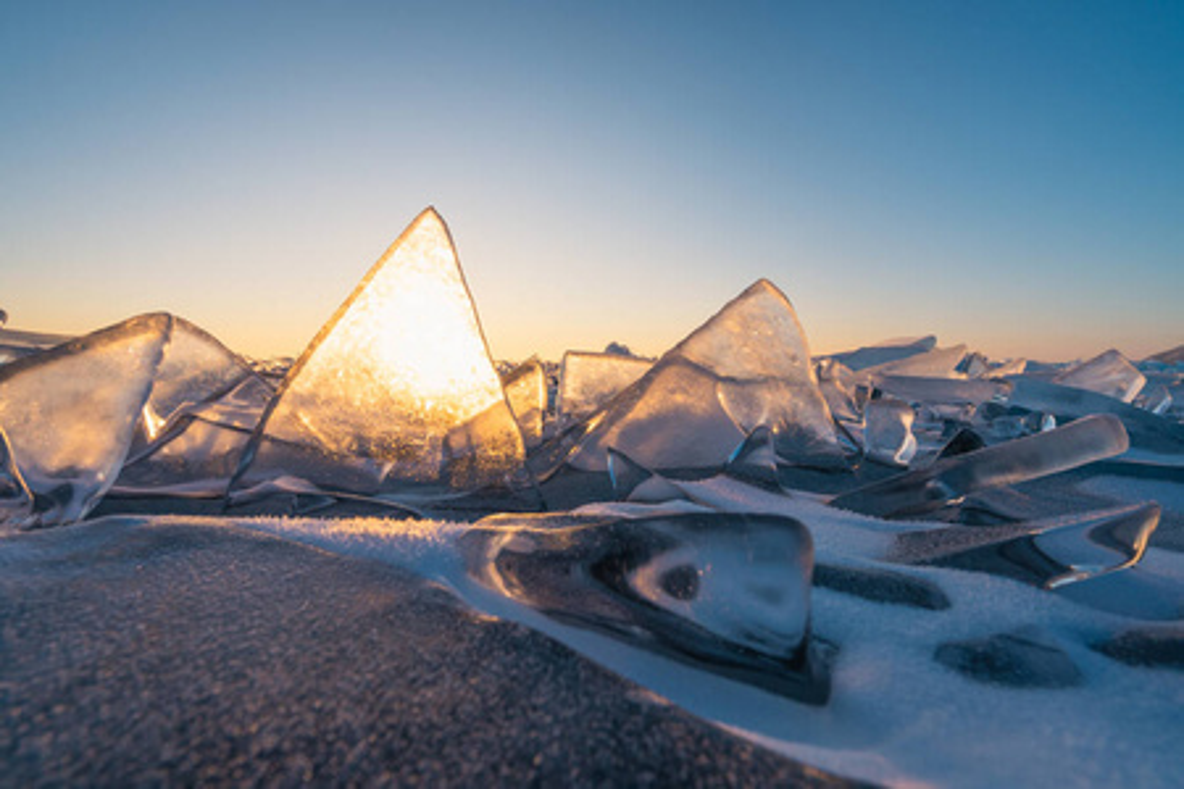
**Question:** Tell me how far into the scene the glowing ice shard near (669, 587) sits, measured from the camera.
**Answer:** 2.6 ft

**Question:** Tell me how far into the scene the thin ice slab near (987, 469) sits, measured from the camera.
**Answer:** 4.3 ft

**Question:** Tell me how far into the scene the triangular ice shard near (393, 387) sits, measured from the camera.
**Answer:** 5.3 ft

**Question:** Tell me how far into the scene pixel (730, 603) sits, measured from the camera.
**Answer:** 2.5 ft

